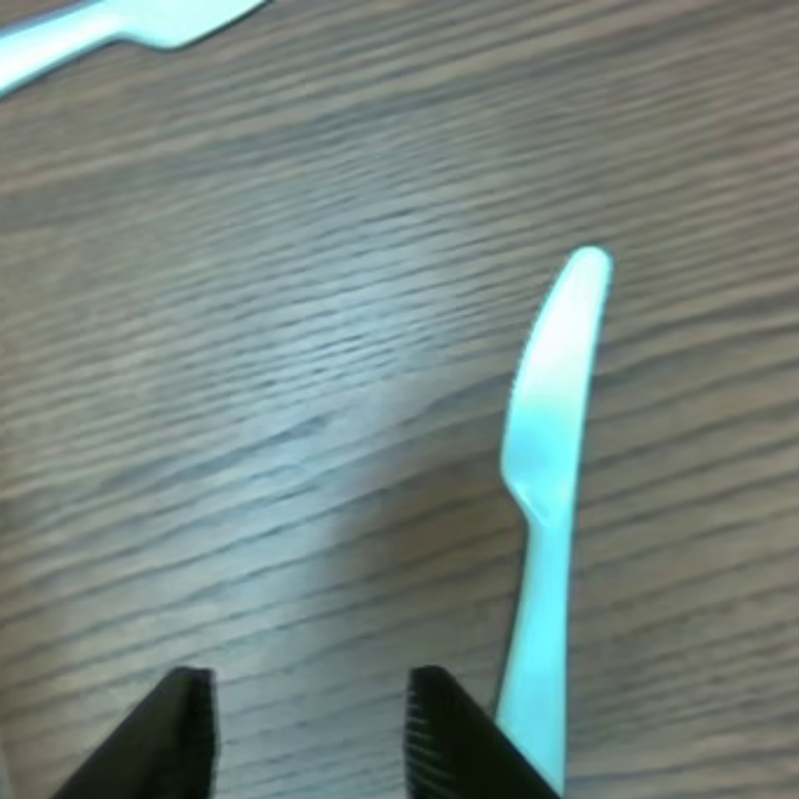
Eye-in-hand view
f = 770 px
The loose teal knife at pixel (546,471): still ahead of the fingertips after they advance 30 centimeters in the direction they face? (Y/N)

N

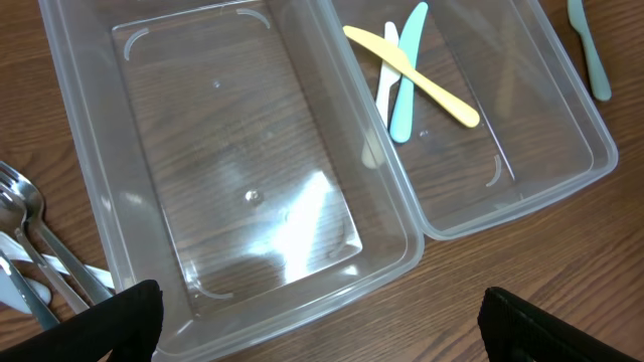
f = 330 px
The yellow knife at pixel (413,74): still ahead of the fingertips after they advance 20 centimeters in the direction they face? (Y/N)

Y

